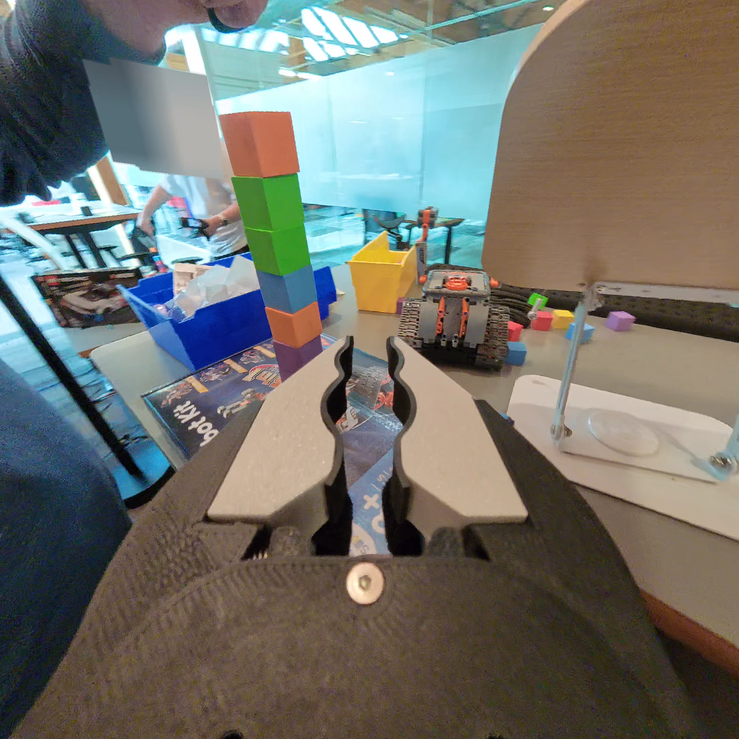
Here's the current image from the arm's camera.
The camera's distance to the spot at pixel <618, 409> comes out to 37.3 centimetres.
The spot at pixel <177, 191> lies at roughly 142.3 centimetres from the camera.
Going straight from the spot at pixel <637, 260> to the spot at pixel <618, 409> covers 20.2 centimetres.
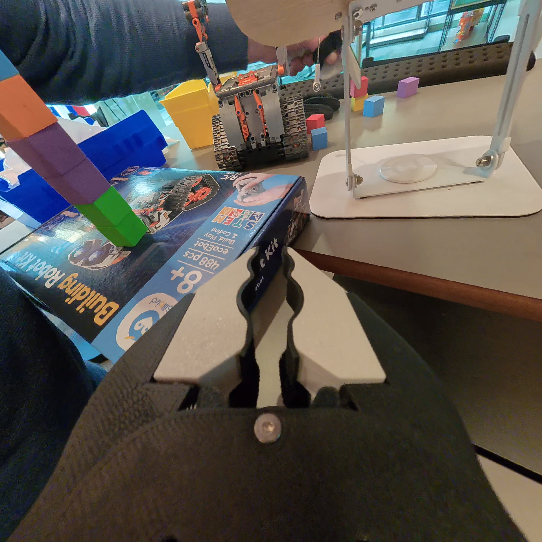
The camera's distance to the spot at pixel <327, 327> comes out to 7.9 centimetres.
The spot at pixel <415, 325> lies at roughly 17.1 centimetres from the camera.
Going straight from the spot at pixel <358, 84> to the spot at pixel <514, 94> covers 14.8 centimetres.
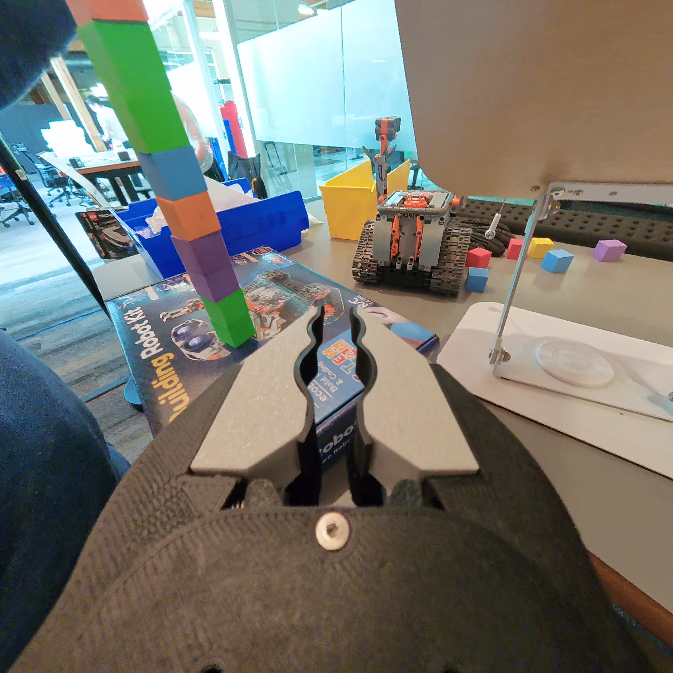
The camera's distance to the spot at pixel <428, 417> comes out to 7.6 centimetres.
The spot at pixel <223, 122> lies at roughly 446.5 centimetres from the camera.
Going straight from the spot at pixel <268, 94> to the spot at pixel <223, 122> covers 166.8 centimetres.
